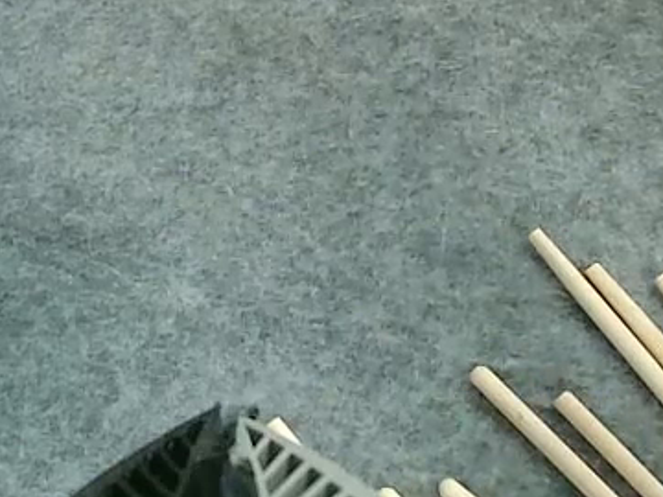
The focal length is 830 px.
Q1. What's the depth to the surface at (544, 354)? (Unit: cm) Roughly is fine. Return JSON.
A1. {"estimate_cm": 22}

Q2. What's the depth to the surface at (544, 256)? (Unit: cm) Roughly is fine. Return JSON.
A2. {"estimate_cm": 24}

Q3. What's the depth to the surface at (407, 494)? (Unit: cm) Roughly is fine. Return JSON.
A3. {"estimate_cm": 21}

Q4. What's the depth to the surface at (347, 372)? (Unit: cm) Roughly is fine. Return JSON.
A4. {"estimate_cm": 22}

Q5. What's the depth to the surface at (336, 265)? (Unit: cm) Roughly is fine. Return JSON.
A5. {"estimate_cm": 23}

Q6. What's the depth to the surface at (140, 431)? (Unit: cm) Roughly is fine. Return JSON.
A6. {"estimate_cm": 21}

